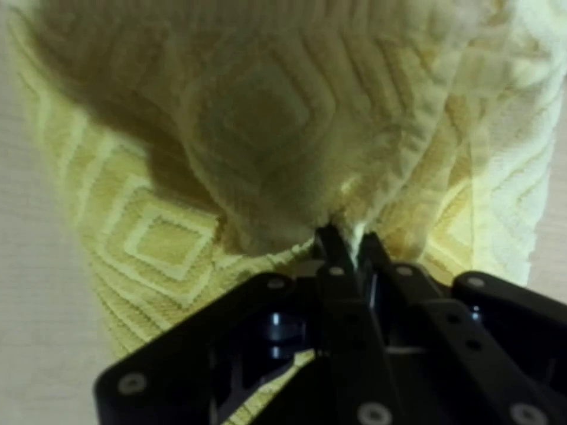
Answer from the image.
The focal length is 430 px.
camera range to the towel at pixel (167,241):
15.7 centimetres
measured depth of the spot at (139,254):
15.9 centimetres
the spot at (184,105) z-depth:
15.7 centimetres
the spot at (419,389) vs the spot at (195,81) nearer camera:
the spot at (419,389)
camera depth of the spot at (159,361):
8.9 centimetres
